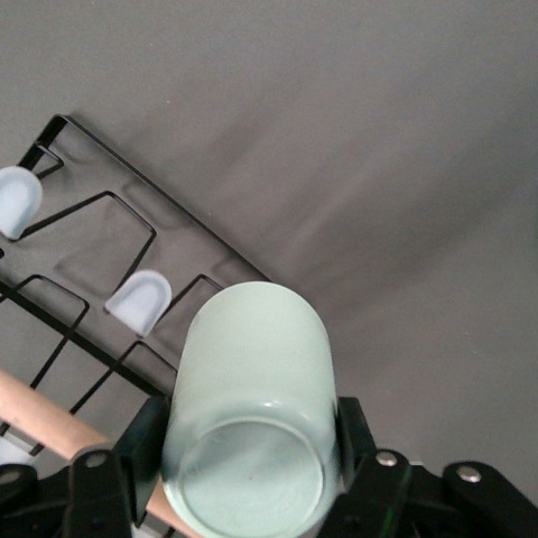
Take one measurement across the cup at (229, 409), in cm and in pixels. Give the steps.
Real size ≈ 5.1 cm
Opposite edges: (170, 409), (336, 409)
Size in the image = 336 - 170 = 166 px
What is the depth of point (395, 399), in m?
0.373
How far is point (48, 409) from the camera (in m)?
0.147
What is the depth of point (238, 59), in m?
0.291
